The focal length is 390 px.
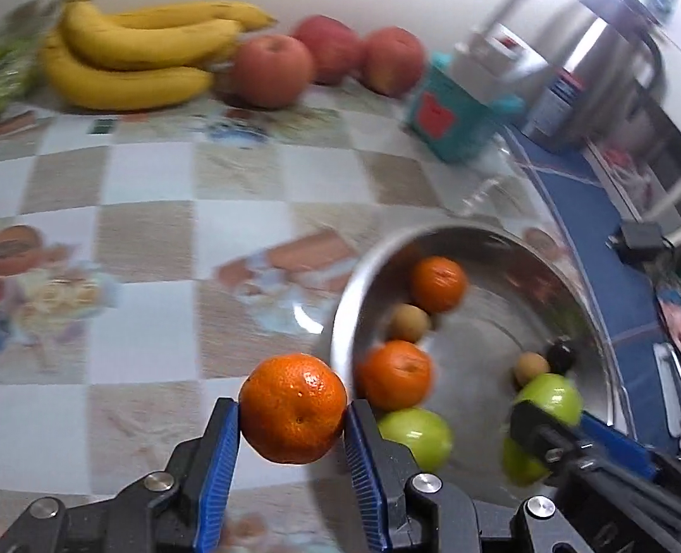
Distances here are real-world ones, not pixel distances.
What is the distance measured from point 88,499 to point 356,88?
428 mm

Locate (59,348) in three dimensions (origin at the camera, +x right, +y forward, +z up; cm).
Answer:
(-15.8, 17.5, -3.9)

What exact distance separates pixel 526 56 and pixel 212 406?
382mm

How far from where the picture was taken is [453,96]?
0.312 m

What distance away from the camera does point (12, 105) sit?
248mm

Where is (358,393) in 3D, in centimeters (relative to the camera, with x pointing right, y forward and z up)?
(1.1, 20.8, -6.4)

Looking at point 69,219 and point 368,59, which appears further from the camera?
point 368,59

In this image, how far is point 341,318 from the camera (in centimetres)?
20.5

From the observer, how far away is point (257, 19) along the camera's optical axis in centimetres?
30.7

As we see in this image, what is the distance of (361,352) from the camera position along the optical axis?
0.218 meters

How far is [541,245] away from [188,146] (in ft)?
1.080

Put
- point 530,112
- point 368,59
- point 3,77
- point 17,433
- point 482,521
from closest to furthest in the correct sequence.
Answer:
point 482,521
point 17,433
point 3,77
point 368,59
point 530,112

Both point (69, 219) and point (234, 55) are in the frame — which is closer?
point (69, 219)

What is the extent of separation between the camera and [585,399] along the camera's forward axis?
0.838ft

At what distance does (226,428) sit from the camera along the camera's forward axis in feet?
0.314

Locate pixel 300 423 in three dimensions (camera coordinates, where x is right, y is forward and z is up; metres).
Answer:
(-0.011, 0.109, -0.043)

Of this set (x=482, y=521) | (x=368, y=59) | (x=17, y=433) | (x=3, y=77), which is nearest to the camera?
(x=482, y=521)

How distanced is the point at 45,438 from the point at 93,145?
0.220 m

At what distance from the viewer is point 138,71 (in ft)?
0.867

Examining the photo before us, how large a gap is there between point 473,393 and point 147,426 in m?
0.203

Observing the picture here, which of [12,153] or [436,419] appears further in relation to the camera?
[12,153]

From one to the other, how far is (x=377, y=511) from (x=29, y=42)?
1.566 feet

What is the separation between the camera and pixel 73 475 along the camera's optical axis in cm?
14.5
